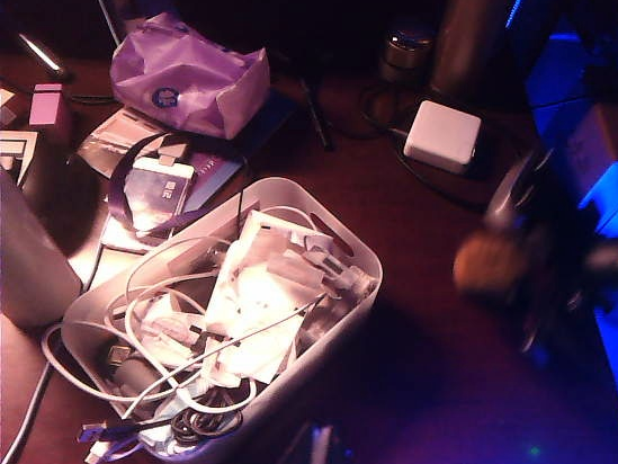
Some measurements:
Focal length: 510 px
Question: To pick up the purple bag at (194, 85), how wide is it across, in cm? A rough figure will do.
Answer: About 10 cm across.

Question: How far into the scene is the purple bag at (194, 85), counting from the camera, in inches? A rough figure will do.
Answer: I'd say 21 in.

